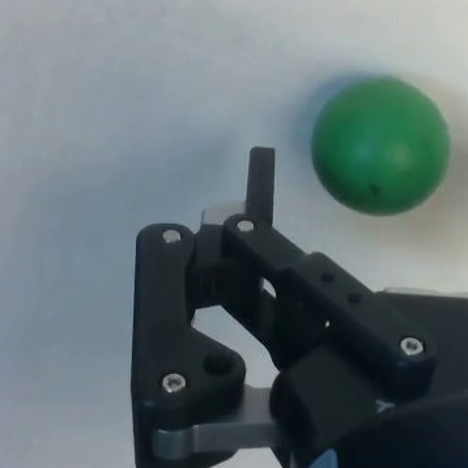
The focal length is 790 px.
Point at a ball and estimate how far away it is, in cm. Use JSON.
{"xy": [382, 137], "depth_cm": 23.4}
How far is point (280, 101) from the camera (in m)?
0.27
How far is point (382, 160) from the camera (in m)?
0.24
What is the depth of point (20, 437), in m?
0.39
